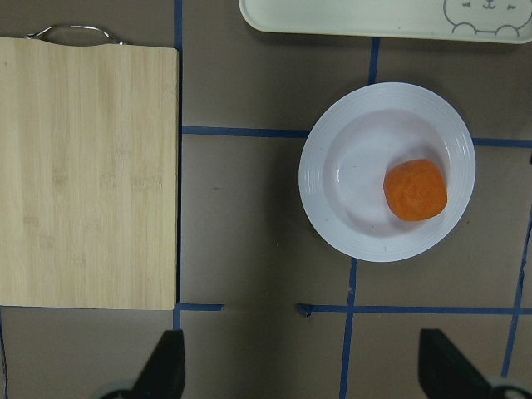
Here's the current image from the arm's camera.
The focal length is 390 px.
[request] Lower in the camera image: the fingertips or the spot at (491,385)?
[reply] the spot at (491,385)
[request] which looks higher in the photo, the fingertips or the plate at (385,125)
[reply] the plate at (385,125)
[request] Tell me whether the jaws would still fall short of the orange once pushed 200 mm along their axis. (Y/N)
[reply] Y
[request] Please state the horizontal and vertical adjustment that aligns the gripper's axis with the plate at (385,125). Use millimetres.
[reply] right by 131 mm, then up by 115 mm
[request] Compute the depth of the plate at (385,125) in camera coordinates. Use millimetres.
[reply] 481 mm
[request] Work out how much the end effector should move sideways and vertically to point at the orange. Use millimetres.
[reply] right by 156 mm, then up by 43 mm
